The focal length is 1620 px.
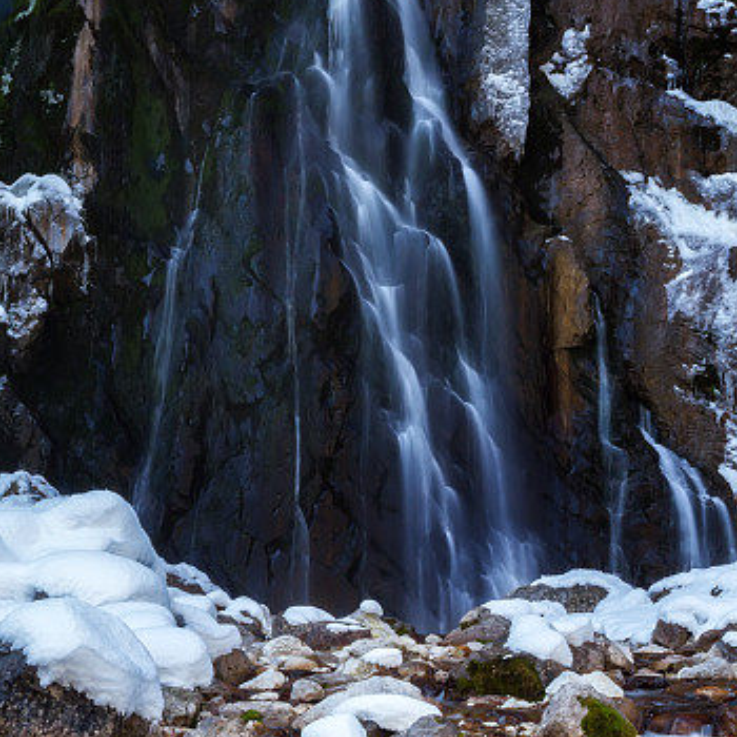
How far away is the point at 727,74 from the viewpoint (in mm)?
21637

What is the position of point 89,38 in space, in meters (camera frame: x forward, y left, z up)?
(19.30, 3.24, 3.82)

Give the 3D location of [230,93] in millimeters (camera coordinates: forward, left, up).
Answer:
(19328, 1608, 3211)

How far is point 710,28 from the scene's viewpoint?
21.7 metres

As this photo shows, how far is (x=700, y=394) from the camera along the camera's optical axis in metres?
20.5

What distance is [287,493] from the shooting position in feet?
58.6

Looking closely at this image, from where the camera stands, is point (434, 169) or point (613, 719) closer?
point (613, 719)

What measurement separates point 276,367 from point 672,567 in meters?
5.41

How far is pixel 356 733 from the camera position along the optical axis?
8309 millimetres

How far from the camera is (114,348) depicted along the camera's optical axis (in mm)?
18382

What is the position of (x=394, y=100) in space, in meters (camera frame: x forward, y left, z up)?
(19.92, -0.33, 3.25)

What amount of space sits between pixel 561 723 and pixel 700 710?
1.76 meters

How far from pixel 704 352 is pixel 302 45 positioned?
632 cm

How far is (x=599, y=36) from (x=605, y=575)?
25.6ft

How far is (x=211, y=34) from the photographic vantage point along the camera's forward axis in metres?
19.7

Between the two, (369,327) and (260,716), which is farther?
(369,327)

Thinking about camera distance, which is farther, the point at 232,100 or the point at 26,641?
the point at 232,100

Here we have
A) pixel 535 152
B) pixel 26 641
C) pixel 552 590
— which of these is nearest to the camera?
pixel 26 641

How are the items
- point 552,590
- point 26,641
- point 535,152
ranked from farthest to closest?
point 535,152
point 552,590
point 26,641

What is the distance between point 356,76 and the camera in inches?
778

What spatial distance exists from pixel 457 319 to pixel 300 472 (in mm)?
2790

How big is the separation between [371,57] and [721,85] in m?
4.98

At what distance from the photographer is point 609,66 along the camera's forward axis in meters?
21.6
